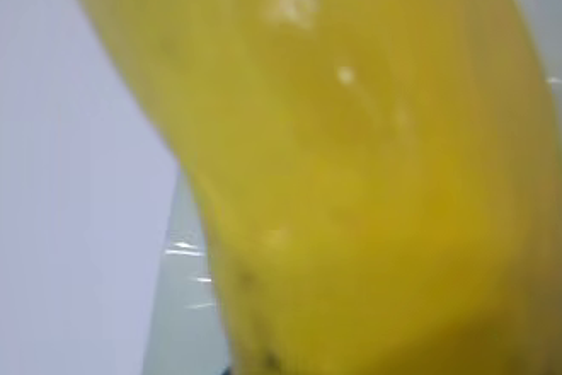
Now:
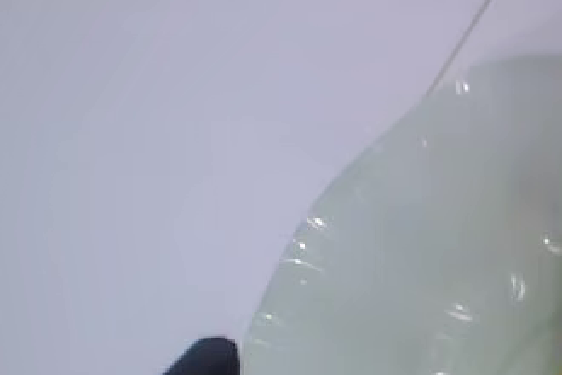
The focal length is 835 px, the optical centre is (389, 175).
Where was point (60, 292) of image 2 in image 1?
[3, 214]
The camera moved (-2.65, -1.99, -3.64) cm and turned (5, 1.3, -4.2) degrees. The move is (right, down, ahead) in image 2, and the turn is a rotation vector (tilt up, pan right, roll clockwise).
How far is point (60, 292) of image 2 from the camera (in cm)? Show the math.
In image 1: (3, 214)
Lens distortion: small
With the camera's turn undone = (3, 214) rotated by (-5, -1.3, 4.2) degrees = (-27, 259)
Disparity in x = -27 - 60 = -87 px
Pixels from centre = -27 - 389 = -416 px
Depth = (focal length * move right - pixels from centre * move ahead) / disparity = (835 * (-2.65) - (-416) * (-3.64)) / (-87) = (-2212.75 - 1514.24) / (-87) = -3726.99 / (-87) = 42.8 cm
